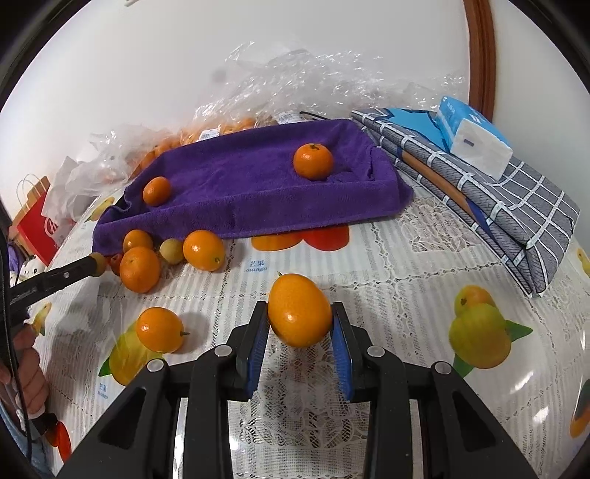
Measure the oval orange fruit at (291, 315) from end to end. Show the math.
Physical size ~ 3.0 cm
Edge pixels: (274, 331), (320, 289)
Apparent size = sqrt((320 - 274)**2 + (331 - 289)**2) = 62 px
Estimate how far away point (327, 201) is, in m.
0.175
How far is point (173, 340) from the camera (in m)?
0.118
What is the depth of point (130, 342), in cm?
12.9
